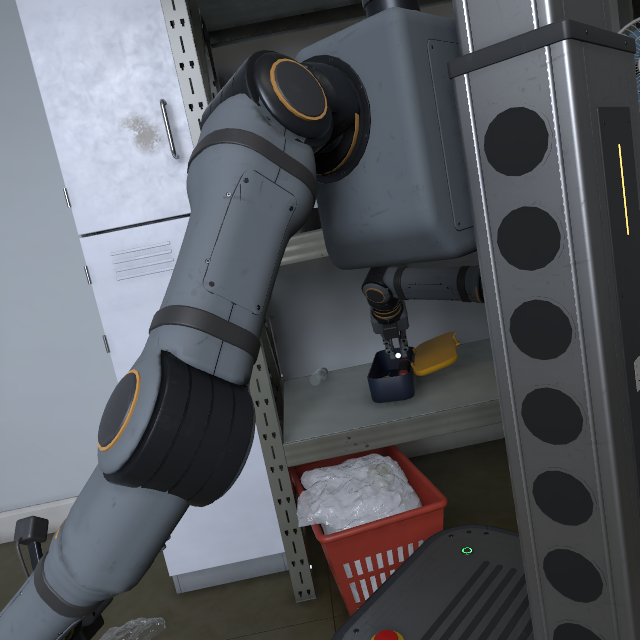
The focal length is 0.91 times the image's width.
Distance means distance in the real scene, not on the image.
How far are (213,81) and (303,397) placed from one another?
37.18 inches

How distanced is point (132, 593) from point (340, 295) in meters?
0.994

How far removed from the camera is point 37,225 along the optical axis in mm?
1729

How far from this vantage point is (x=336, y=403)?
4.698 feet

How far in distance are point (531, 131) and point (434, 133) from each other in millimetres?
93

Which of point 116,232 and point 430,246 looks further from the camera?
point 116,232

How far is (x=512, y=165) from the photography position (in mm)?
525

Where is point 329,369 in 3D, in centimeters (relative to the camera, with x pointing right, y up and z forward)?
(3.0, -15.7, 185.6)

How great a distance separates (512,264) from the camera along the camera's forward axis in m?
0.550

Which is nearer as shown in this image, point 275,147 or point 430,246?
point 275,147

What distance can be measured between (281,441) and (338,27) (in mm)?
1196

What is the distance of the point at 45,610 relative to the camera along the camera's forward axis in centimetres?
42.9

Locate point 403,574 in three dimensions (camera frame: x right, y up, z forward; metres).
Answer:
(0.133, -0.405, 0.930)

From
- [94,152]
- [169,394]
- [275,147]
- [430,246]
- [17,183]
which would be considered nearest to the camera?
[169,394]

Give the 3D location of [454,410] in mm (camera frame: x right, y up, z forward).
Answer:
(287, -193, 1247)

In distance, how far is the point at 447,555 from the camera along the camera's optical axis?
0.956m

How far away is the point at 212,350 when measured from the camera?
411 mm

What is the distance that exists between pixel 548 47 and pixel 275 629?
118.8 centimetres

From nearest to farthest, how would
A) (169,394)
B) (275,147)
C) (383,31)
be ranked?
(169,394)
(275,147)
(383,31)

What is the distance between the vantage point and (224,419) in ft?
1.282

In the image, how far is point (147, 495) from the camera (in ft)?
1.264

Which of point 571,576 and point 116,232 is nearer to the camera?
point 571,576

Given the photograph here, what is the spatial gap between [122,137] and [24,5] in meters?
0.308
